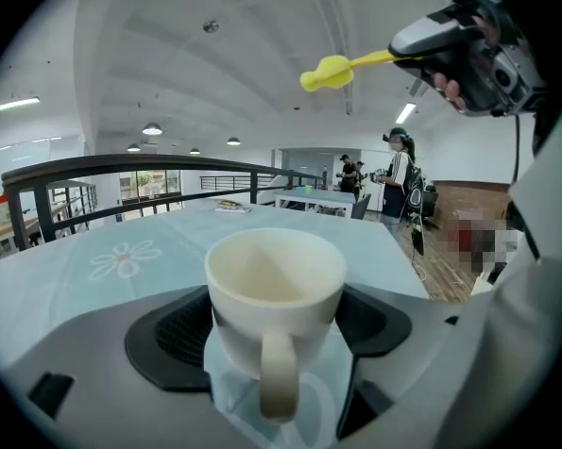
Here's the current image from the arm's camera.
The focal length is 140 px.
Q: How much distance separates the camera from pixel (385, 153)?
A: roughly 3.95 metres
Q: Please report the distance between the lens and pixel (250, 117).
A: roughly 4.80 metres
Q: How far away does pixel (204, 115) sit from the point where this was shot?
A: roughly 4.02 metres
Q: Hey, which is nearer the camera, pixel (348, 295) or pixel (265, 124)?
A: pixel (348, 295)
